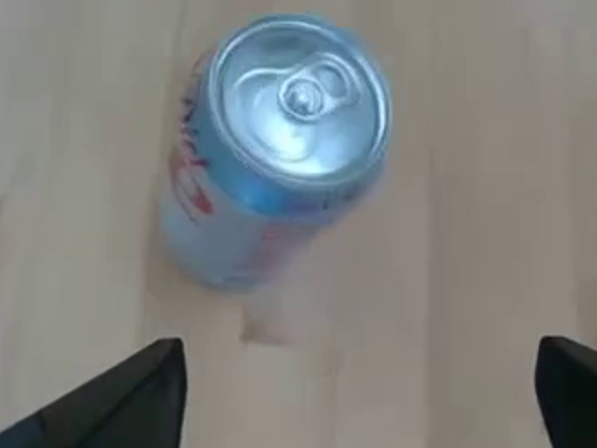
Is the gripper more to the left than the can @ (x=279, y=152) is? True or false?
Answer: false
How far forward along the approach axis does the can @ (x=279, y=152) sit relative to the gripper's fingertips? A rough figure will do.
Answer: 7 centimetres
